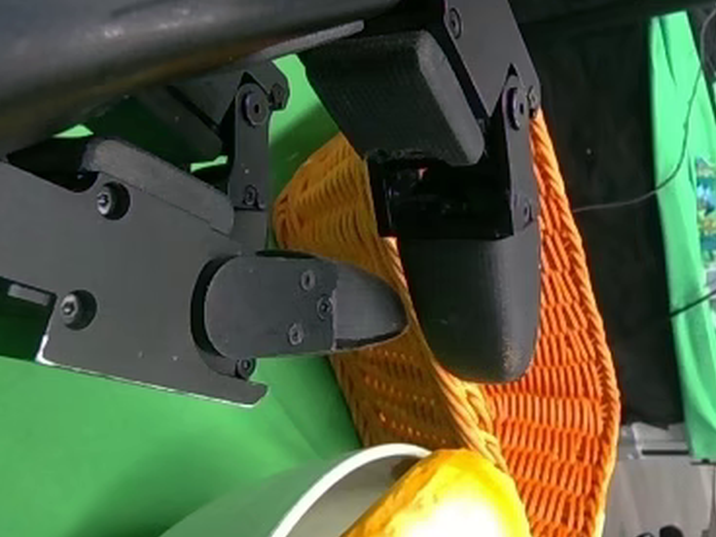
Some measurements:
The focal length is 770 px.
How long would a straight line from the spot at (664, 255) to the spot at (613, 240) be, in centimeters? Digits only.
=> 6.6
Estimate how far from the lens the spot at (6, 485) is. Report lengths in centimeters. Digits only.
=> 23.8
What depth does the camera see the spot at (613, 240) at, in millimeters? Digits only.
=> 957
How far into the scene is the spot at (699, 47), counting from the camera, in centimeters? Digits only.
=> 102.0
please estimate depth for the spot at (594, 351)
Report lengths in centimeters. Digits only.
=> 49.8
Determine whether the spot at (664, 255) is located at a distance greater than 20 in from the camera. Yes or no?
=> Yes
